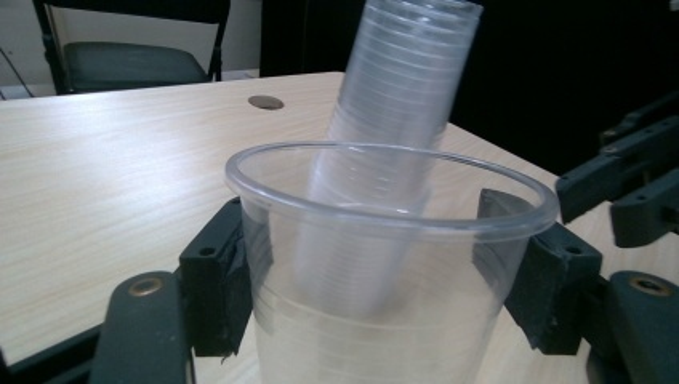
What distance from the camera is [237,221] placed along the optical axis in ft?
0.273

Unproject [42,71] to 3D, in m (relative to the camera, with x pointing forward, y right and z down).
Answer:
(1.124, -0.966, -0.393)

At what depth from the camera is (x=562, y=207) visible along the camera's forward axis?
175 millimetres

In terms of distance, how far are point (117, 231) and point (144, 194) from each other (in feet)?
0.145

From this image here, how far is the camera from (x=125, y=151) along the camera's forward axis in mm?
319

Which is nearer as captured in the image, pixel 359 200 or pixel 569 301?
pixel 569 301

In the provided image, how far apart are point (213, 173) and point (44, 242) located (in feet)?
0.437

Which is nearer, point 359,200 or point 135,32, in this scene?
point 359,200

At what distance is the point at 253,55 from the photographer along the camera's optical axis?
1775 millimetres

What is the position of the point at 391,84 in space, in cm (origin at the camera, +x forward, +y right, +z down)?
(15.1, 2.3, -4.7)

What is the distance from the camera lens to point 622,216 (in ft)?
0.481

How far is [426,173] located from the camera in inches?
5.55

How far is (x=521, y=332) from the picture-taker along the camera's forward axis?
245 millimetres

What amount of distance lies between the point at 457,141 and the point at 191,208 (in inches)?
15.33

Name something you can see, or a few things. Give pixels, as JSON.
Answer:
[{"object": "single clear plastic cup", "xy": [385, 271]}]

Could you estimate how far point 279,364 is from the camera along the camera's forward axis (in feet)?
0.247

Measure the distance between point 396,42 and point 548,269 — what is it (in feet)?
0.355

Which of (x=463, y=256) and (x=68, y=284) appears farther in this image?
(x=68, y=284)
